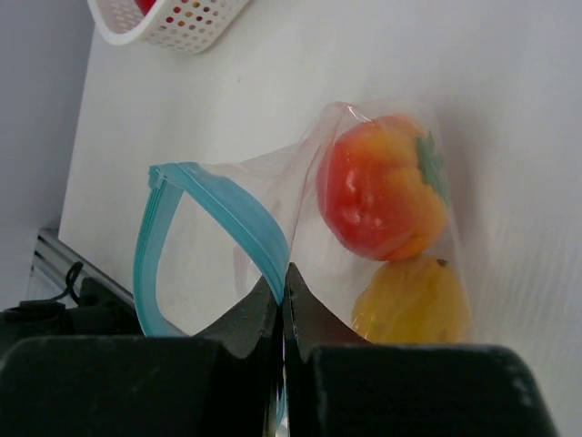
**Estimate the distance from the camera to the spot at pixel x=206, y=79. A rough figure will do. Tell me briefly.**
383 mm from the camera.

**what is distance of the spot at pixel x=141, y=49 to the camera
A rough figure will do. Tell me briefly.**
Looks like 464 mm.

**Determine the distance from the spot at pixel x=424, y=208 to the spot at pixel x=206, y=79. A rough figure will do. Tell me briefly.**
290 mm or so.

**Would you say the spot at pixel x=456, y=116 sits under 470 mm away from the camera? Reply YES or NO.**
YES

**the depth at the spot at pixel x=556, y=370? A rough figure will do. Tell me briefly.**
Close to 195 mm.

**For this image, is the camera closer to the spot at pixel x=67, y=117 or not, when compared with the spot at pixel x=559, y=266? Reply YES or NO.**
NO

